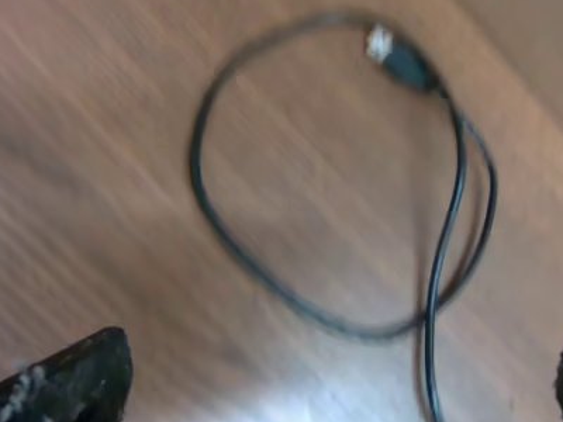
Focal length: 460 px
Input: To hide the silver-tipped plug at pixel (380, 44), which half of the photo should you cover, the right or left?
Output: right
Input: For a person standing where the camera is and facing the same way, which hand, left or right, is farther from the silver-tipped plug at pixel (380, 44)?
Output: left
